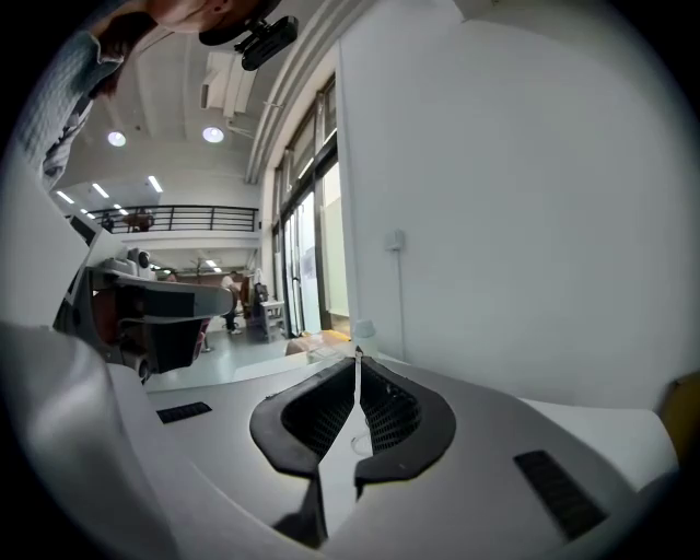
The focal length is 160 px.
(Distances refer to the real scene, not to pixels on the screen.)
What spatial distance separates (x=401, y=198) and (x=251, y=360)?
280.7 cm

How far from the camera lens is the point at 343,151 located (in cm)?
96.1

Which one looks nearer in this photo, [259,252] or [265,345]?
[265,345]

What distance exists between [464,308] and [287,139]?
4.376m

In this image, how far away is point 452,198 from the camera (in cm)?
50.2

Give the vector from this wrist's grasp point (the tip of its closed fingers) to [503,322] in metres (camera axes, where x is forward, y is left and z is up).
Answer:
(0.285, -0.446, -0.077)

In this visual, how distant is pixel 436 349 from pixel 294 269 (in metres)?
2.477

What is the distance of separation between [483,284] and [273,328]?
3.713 m

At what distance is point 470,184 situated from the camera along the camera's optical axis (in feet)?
1.453

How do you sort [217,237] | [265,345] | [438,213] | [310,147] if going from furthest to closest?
[217,237]
[265,345]
[310,147]
[438,213]

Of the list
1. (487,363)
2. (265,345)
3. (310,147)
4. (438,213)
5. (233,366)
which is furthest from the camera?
(265,345)

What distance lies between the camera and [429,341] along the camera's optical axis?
60.0cm

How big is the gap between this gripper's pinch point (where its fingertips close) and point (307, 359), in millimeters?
598

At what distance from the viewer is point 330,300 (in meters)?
1.861

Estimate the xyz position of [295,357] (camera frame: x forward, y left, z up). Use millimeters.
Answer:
(692, 282, -360)

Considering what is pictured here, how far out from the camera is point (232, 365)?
189.0 centimetres

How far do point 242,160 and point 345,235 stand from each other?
4.945 metres

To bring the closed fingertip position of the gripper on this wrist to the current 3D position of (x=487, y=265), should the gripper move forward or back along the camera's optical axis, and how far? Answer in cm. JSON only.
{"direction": "forward", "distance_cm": 32.6}

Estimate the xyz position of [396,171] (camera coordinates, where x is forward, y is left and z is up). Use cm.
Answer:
(67.5, -18.1, 49.9)

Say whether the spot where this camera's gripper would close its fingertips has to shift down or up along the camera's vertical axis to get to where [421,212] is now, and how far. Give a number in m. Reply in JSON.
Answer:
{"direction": "up", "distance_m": 0.315}

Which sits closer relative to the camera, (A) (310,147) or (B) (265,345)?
(A) (310,147)

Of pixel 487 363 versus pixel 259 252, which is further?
pixel 259 252

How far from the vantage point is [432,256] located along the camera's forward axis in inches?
22.98

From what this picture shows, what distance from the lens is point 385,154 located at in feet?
2.349

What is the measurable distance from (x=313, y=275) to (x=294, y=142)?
317.3 centimetres

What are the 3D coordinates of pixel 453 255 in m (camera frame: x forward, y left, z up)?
(0.520, -0.331, 0.081)

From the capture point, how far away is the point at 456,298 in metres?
0.516
